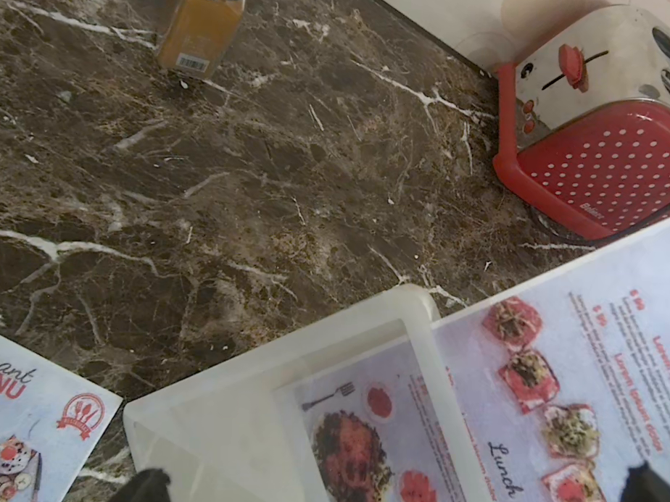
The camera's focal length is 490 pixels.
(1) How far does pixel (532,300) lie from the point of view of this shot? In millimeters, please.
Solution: Approximately 161 millimeters.
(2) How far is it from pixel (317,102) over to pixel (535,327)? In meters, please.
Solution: Around 0.353 meters, point to point.
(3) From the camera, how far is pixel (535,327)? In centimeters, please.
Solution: 16.1 centimeters.
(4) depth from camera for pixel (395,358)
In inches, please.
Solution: Roughly 7.3 inches from the viewpoint.
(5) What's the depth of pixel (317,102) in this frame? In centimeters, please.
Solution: Its depth is about 46.5 centimeters.
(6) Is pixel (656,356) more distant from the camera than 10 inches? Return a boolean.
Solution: False
